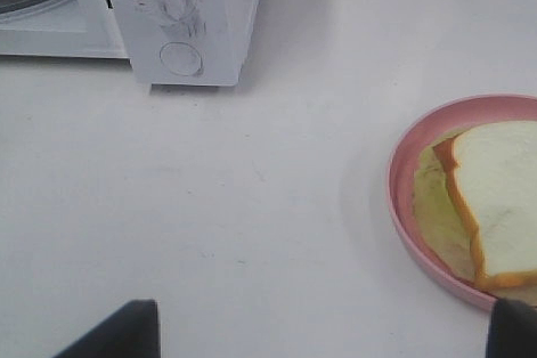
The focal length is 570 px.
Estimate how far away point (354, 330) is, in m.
0.381
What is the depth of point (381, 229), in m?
0.434
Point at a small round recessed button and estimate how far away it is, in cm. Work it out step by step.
Pixel: (181, 59)
Opposite edges: (161, 59), (202, 59)
Size in the image = 202 - 161 = 41 px
Actual size ≈ 3.6 cm
Distance from the camera = focal length · actual size / size in the image = 570 · 3.6 / 41 = 50.0 cm
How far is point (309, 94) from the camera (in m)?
0.536
